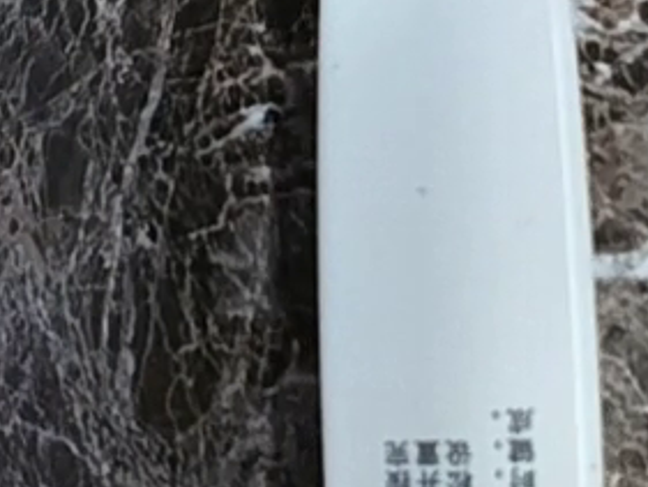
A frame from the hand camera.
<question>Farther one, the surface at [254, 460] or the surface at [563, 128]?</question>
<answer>The surface at [254, 460]</answer>
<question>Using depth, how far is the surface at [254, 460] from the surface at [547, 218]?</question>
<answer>5.8 centimetres</answer>
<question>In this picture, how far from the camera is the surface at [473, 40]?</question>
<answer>8.1 centimetres</answer>
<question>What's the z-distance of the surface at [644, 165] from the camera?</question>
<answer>10.2 centimetres</answer>
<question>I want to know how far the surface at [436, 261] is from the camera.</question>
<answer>7.9 centimetres</answer>
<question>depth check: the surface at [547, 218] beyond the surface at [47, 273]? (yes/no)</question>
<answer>No</answer>
